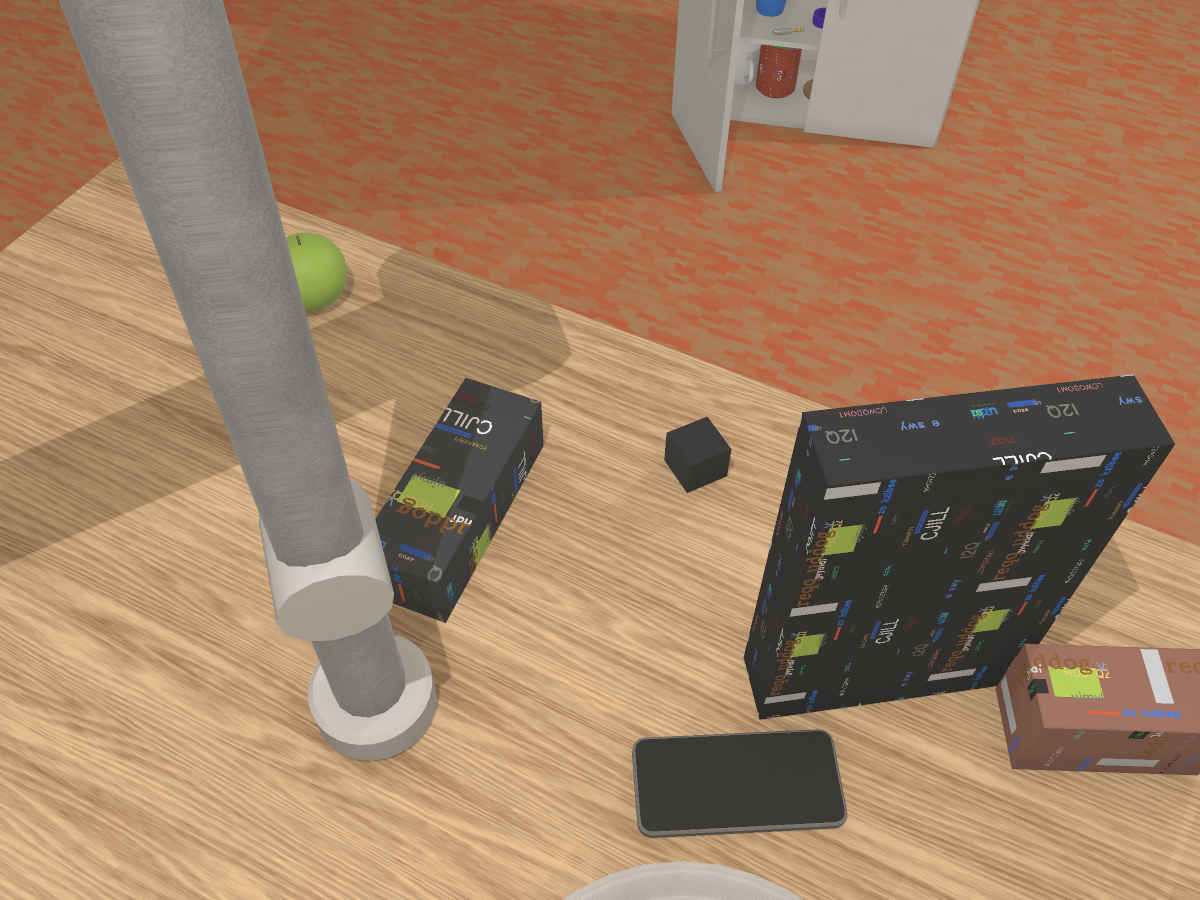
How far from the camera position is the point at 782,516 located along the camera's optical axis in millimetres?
657

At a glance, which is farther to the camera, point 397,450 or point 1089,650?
point 397,450

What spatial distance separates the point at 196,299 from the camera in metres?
0.440

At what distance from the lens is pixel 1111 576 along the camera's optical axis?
2.824 feet

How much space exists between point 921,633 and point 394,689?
349 millimetres

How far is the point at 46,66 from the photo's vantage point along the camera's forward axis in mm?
2546

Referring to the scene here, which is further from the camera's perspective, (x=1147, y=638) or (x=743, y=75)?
(x=743, y=75)

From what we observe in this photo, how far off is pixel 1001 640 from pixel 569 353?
0.450 meters

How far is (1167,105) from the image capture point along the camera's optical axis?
2490 mm

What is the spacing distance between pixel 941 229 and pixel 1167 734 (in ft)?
5.483

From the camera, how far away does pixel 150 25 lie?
0.346 meters

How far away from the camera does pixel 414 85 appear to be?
2.513 meters

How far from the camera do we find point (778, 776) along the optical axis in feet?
2.465

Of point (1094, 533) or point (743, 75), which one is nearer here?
point (1094, 533)

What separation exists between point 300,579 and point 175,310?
536 mm

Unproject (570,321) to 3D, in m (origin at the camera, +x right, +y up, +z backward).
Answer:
(-0.027, 0.119, -1.025)

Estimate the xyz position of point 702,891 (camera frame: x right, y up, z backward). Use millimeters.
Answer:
(65, -280, -699)
